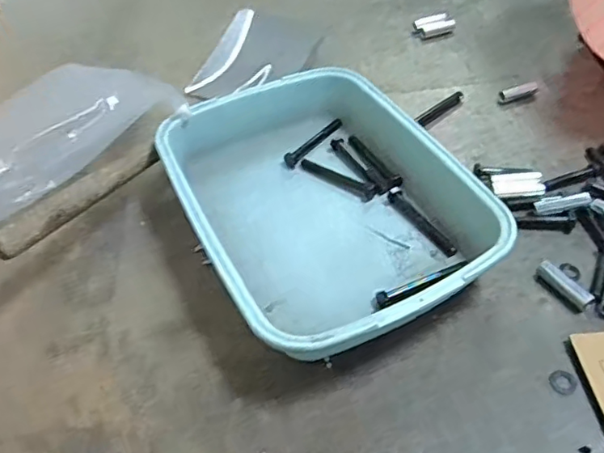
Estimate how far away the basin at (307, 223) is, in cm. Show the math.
Endpoints: (275, 79), (407, 323)
Physical span ≈ 26.0 cm
Span in pixels = sqrt((407 - 275)^2 + (323 - 79)^2) = 277 px
Focal length ≈ 550 px
Depth = focal length * physical span / span in pixels = 550 * 26.0 / 277 = 51.6 cm
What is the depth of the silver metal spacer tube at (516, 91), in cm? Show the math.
Endpoints: (499, 98), (538, 87)
Physical span ≈ 5.1 cm
Span in pixels = sqrt((538 - 499)^2 + (98 - 87)^2) = 41 px
Depth = focal length * physical span / span in pixels = 550 * 5.1 / 41 = 68.4 cm
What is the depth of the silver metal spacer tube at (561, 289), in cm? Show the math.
Endpoints: (538, 265), (589, 306)
Physical span ≈ 5.5 cm
Span in pixels = sqrt((589 - 538)^2 + (306 - 265)^2) = 65 px
Depth = focal length * physical span / span in pixels = 550 * 5.5 / 65 = 46.5 cm
